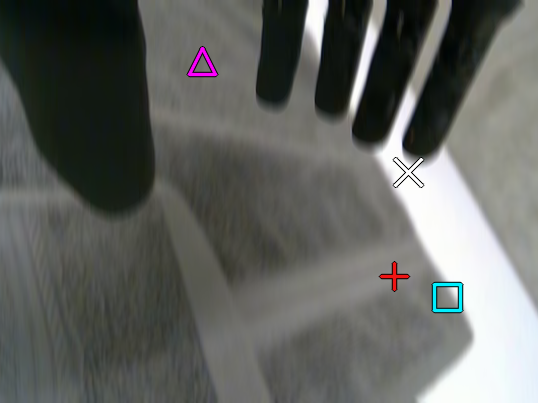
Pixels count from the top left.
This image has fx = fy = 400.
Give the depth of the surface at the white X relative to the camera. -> 450 millimeters
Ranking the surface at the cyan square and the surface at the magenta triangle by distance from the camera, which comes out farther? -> the surface at the cyan square
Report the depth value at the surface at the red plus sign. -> 330 millimeters
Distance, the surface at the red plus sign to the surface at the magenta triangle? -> 228 millimeters
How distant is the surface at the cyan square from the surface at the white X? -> 146 millimeters
